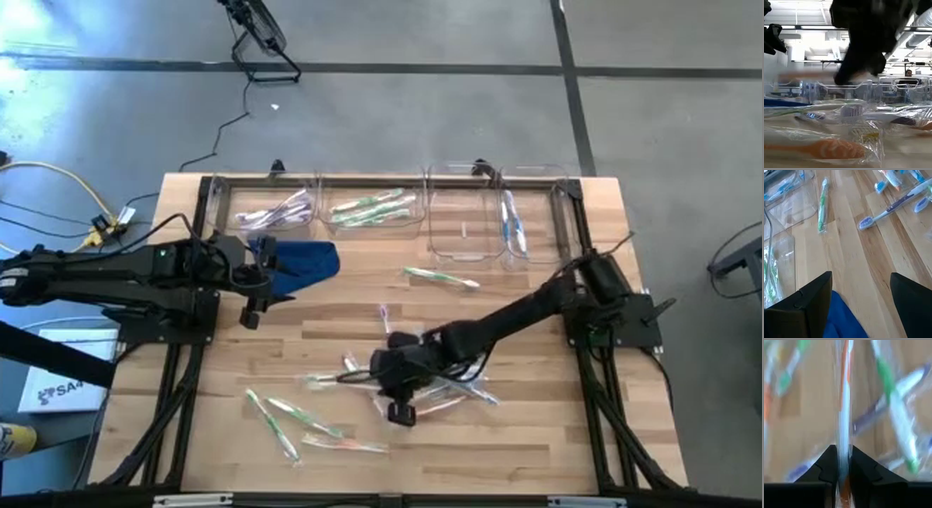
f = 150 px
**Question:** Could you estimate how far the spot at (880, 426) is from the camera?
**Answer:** 15.7 cm

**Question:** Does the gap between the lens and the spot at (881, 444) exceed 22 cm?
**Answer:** no

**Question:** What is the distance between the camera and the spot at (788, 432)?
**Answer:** 17.3 cm

